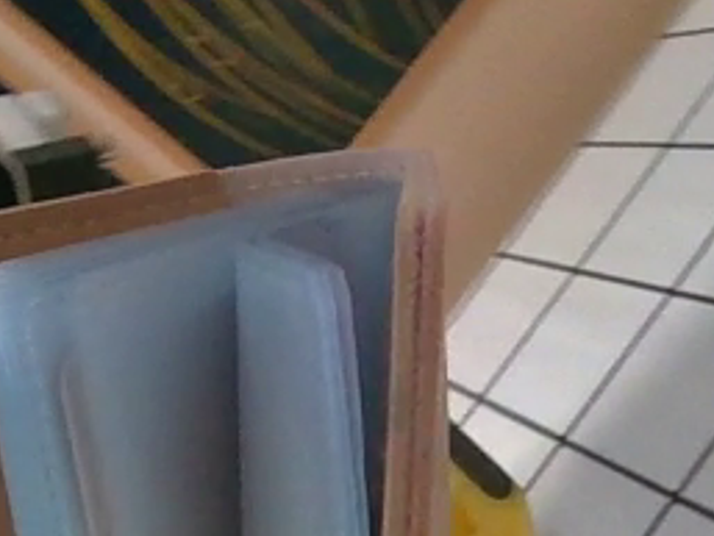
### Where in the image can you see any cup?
No cup in this image.

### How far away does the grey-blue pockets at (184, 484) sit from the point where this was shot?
4.2 in.

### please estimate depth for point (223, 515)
4.3 in.

